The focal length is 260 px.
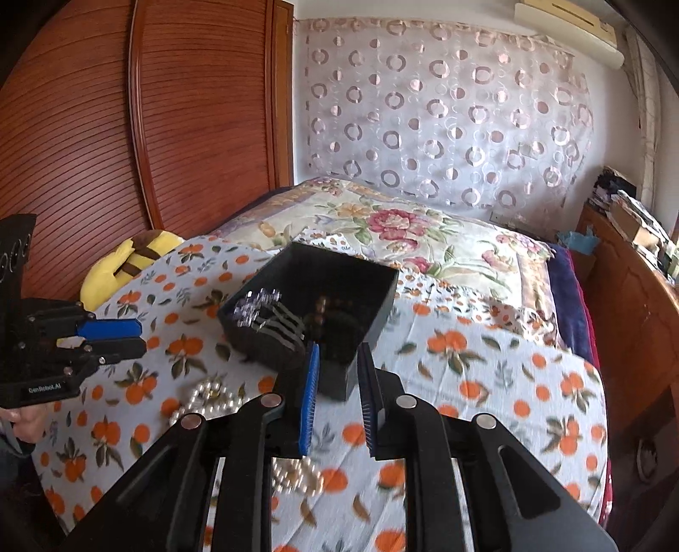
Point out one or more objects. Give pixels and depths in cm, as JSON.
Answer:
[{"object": "sparkly hair comb", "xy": [263, 314], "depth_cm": 22.2}]

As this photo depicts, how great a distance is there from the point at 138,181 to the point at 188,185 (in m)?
0.219

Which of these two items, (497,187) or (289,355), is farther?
(497,187)

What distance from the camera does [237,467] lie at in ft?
0.160

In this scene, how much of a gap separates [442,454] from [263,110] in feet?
4.530

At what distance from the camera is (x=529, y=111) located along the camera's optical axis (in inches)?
43.62

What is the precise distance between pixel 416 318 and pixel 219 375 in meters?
0.213

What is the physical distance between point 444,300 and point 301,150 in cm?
196.8

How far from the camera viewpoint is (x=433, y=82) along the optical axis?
132.8 centimetres

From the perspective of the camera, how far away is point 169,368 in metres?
0.220

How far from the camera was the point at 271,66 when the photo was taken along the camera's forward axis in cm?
90.8

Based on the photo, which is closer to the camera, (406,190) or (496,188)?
(496,188)

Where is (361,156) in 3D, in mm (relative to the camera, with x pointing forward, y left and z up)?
(1919, -192, 1045)

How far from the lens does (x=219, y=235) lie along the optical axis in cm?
85.3

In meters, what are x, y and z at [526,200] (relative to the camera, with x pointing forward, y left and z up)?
(1.480, -1.380, 0.630)

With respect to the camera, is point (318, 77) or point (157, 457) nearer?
point (157, 457)

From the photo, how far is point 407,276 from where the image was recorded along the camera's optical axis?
0.789 metres

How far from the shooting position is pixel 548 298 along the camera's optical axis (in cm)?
71.4
